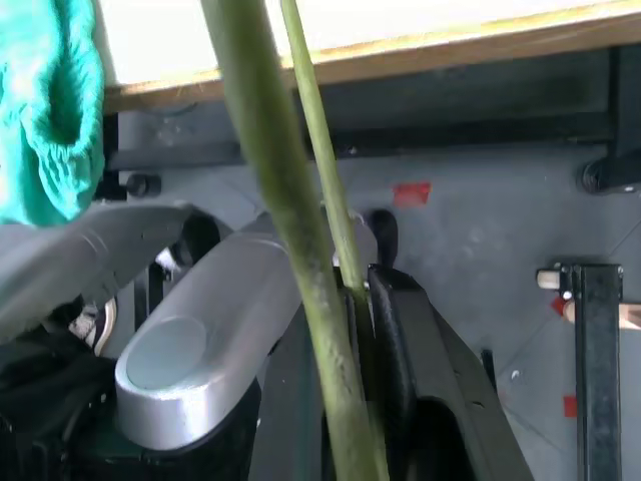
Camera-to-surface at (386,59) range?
0.123 m.
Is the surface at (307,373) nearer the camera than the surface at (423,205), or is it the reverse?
The surface at (307,373), by the look of it.
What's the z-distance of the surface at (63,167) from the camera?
0.142 m, roughly.
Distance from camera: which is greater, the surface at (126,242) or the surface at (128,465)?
The surface at (126,242), by depth.
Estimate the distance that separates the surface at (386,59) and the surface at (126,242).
My estimate is 0.420 m.
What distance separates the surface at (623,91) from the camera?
Looks like 0.575 m.
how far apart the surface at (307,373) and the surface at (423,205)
The distance is about 0.753 m.
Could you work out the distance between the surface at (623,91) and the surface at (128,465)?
Somewhere around 0.752 m.
